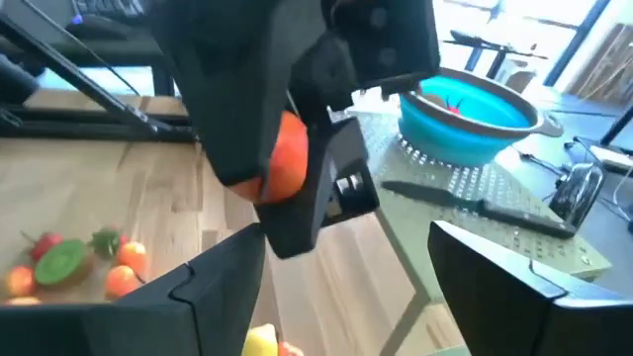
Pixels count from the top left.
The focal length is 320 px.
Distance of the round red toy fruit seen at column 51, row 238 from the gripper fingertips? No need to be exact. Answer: ~0.40 metres
